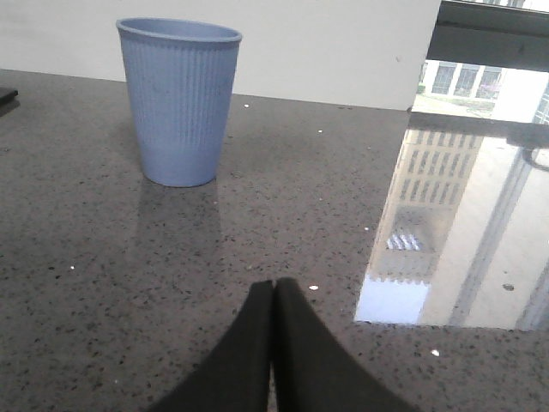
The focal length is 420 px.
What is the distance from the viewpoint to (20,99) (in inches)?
17.29

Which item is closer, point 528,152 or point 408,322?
point 408,322

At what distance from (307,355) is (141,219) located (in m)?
0.22

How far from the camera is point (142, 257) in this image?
0.24 metres

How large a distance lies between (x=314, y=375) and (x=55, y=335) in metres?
0.16

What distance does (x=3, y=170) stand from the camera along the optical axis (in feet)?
1.00

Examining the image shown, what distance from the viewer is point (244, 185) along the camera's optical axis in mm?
329

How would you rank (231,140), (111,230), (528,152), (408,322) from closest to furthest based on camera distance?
(408,322)
(111,230)
(231,140)
(528,152)

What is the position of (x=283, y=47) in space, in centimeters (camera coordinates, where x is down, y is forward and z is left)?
(-19.0, 53.5, -0.7)

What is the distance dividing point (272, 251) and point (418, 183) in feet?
0.60

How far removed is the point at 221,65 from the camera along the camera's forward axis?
0.898 ft

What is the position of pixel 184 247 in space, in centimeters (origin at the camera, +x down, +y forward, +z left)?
(3.0, 24.9, 5.5)

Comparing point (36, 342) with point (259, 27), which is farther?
point (259, 27)

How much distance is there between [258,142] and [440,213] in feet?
0.60

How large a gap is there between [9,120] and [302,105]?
0.32 m

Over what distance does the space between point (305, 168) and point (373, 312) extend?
0.18 metres

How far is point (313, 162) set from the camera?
0.39 metres

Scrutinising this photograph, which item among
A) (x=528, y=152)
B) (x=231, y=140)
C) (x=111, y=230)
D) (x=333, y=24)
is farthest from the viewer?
(x=333, y=24)

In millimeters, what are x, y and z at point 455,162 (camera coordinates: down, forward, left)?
(-35, 431, -181)

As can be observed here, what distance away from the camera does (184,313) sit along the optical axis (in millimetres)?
202

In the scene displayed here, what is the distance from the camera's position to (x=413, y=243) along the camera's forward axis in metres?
0.29

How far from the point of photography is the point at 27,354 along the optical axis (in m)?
0.17

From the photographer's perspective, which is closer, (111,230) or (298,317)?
(298,317)
